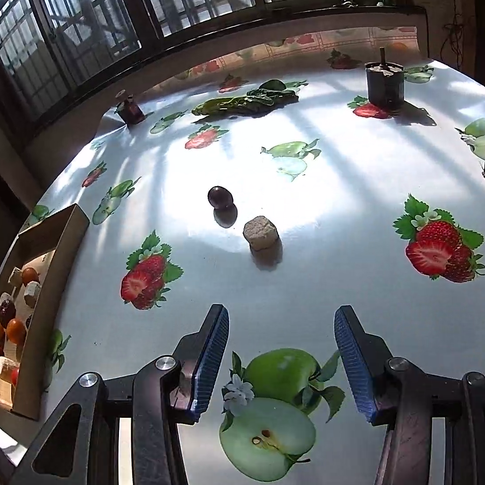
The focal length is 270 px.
Trimming one side off the image so that the dark cup is cut out, which side goes, the right or left? Answer: Right.
Would shoving the dark cup leftward bring it closer to the middle of the picture? Answer: Yes.
If the arm adds an item to the right end of the row formed by the dark plum and the small dark bottle at [131, 111], which one does it go next to, the small dark bottle at [131, 111] or the dark plum? Answer: The dark plum.
If every pixel's x is replaced by image width minus x, does the small dark bottle at [131, 111] then sit to the left or right of the dark plum? Answer: Right.
Comparing the dark cup with the pale chunk, is it an error to call the dark cup the larger one? Answer: No.
